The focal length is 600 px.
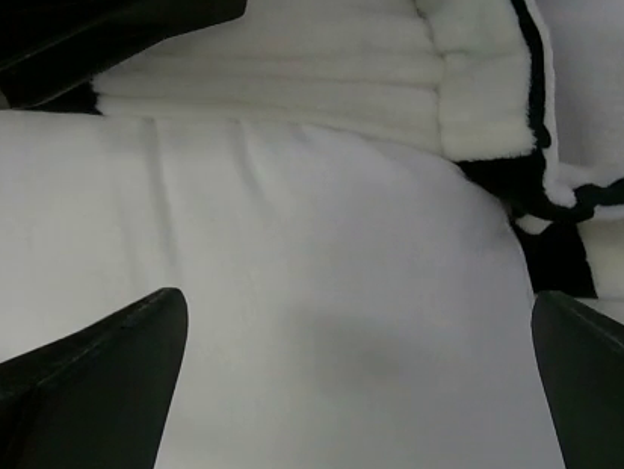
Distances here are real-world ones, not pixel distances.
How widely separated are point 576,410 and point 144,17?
15.8 cm

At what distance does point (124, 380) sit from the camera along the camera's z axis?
11.5cm

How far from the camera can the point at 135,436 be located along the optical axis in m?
0.12

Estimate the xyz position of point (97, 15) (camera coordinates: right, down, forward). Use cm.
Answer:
(-6.0, -6.1, 16.8)

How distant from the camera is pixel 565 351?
4.72 inches

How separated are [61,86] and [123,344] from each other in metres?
0.10

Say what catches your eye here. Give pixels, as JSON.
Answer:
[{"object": "bare pillow", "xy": [257, 218]}]

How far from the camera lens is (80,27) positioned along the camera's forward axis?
16.8 centimetres

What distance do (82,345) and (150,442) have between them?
0.04 meters

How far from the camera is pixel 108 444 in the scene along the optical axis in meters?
0.11

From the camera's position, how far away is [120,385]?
0.372 ft

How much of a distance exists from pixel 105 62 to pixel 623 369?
0.542 ft

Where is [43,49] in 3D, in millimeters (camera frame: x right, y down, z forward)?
(-74, -51, 168)

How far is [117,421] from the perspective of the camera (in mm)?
112

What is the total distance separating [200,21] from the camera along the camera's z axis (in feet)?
0.64
